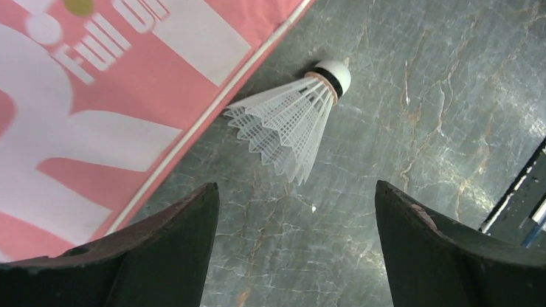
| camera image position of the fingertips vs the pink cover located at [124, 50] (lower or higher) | lower |
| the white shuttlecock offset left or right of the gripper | 0.9 cm left |
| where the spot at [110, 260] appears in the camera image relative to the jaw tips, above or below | below |
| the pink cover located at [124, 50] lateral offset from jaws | 8.0 cm left |
